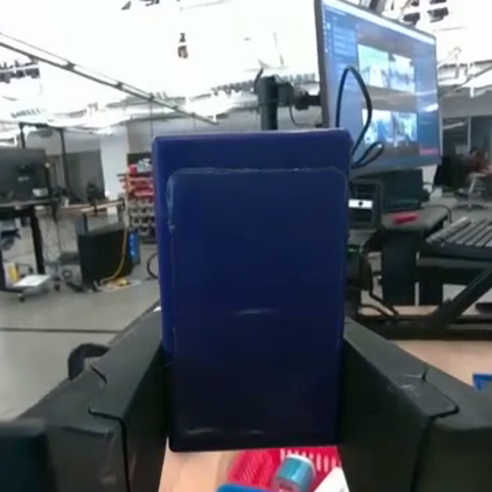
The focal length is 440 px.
The width across the blue block at pixel (252, 204) works out to 3.4 centimetres.
The longest side of the blue block at pixel (252, 204) is approximately 6.0 centimetres.
From where the picture was taken, the blue block at pixel (252, 204) is about 7.9 centimetres away.
